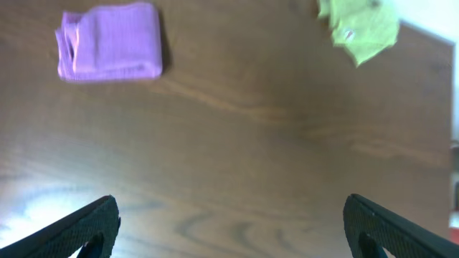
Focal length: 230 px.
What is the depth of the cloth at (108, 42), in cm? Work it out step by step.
Physical size: about 15.4 cm
Edge pixels: (58, 46), (160, 39)
Apparent size = sqrt((160 - 58)^2 + (46 - 39)^2) = 102 px
Distance from the camera = focal length * physical size / apparent size = 230 * 15.4 / 102 = 34.7 cm
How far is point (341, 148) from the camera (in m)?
0.469
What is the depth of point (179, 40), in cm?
42.5
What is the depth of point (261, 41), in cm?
46.5
